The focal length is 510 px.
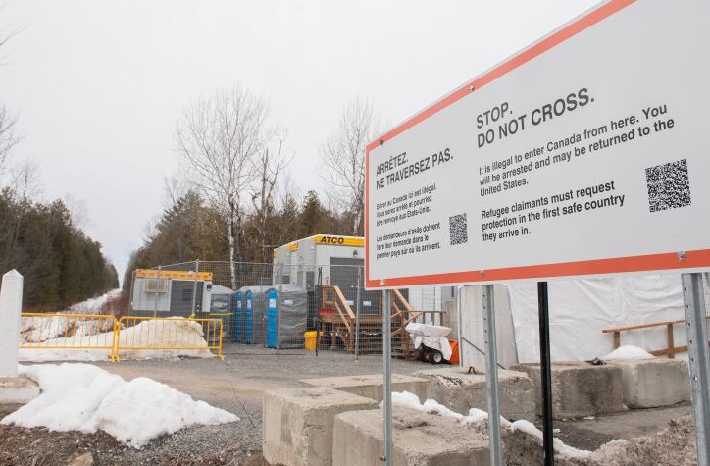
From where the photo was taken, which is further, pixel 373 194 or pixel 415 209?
pixel 373 194

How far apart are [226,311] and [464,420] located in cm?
1513

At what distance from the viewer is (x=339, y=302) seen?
1639 cm

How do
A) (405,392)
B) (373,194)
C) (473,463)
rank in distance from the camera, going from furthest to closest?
(405,392) → (373,194) → (473,463)

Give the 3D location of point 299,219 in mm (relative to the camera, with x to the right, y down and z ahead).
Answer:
(-4132, -1025, 37677)

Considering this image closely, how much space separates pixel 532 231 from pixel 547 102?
503mm

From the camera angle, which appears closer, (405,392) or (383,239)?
(383,239)

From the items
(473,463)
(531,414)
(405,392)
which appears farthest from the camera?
(531,414)

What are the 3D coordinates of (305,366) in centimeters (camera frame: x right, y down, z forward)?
(-125, 335, 1276)

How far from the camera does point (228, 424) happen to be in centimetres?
645

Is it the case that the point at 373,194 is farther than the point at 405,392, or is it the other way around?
the point at 405,392

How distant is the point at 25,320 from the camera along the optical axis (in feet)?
70.8

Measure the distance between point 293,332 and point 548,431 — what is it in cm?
1291

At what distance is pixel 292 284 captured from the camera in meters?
18.0

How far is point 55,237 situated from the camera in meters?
48.7

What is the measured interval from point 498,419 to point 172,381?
8.87 meters

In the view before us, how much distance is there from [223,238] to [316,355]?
55.1 feet

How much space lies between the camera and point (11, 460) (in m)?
5.34

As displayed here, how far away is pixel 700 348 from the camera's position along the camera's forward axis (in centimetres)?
143

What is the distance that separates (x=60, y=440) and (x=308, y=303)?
10.9 m

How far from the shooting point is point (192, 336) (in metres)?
14.3

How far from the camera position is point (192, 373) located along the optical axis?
11141 millimetres

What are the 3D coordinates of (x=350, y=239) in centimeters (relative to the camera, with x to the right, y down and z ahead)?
(-17, 26, 1902)
